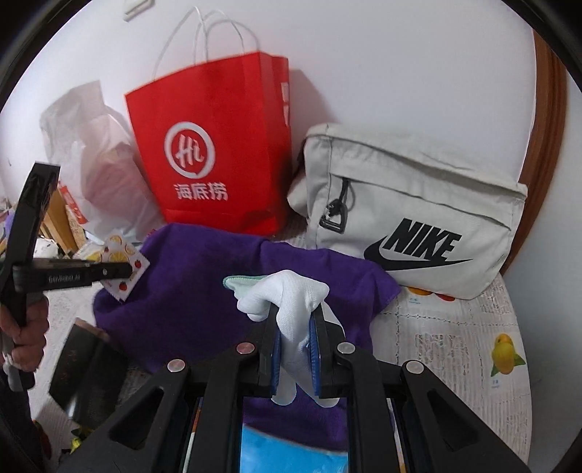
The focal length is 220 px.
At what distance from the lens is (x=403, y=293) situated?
27.2cm

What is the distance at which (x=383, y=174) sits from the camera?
0.226 meters

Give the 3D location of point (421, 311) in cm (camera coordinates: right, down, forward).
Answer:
(16.2, 8.3, 24.9)

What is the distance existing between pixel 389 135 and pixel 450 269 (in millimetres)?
183

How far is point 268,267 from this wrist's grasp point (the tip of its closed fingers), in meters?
0.153

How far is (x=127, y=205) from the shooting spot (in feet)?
1.027

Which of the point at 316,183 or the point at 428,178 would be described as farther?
the point at 316,183

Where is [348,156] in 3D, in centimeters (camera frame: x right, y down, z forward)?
(6.0, -10.3, 23.7)

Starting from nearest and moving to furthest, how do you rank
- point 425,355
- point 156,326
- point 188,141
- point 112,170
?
1. point 425,355
2. point 156,326
3. point 188,141
4. point 112,170

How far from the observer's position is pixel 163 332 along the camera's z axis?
0.737ft

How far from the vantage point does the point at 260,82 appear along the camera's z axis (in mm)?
198

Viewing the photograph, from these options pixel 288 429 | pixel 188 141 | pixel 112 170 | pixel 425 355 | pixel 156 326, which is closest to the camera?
pixel 288 429

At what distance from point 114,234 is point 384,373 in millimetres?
284

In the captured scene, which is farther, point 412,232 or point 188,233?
point 188,233

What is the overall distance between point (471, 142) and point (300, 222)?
1.163ft

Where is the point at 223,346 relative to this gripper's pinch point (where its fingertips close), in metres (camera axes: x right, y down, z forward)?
(-0.079, 0.071, 0.089)

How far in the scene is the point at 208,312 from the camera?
25.3 cm

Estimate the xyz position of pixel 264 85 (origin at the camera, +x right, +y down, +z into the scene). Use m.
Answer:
(-0.036, -0.185, 0.206)

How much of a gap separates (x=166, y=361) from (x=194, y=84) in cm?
32.0

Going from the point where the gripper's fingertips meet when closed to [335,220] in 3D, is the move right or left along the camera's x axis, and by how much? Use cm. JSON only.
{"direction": "right", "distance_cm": 4.6}

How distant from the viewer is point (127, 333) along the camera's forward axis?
19.8 centimetres

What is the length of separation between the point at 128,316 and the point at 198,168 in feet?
0.739

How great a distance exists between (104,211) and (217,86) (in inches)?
11.20

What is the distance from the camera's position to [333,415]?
145 millimetres

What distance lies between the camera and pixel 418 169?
0.217m

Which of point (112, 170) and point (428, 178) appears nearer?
point (428, 178)

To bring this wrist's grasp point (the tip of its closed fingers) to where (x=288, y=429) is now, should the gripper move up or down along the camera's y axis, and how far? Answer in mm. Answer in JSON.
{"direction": "down", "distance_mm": 105}
